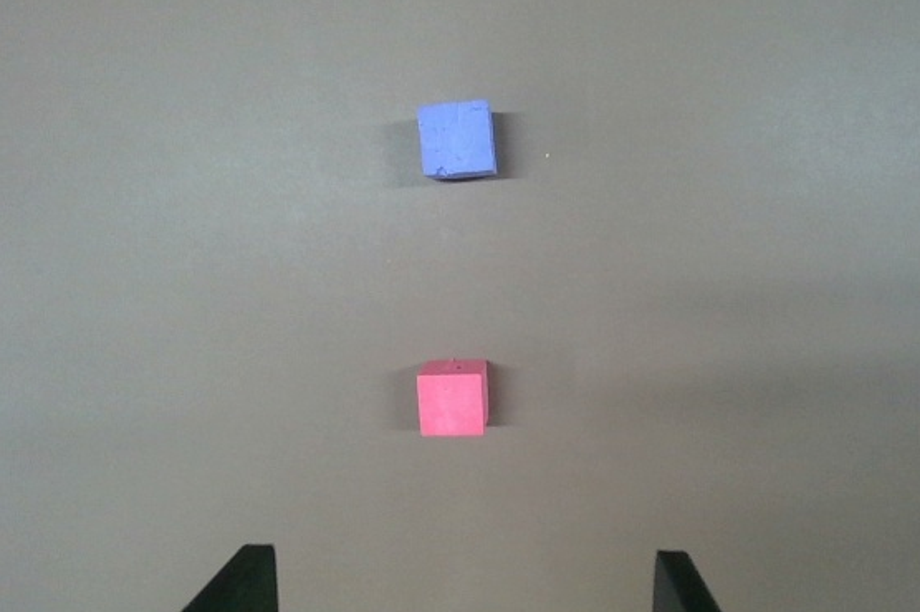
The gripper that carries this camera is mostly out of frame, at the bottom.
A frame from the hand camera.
<question>distance gripper fingertips→the pinkish-red cube (centimeters)? Round it. Format: JSON</question>
<answer>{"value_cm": 43}</answer>
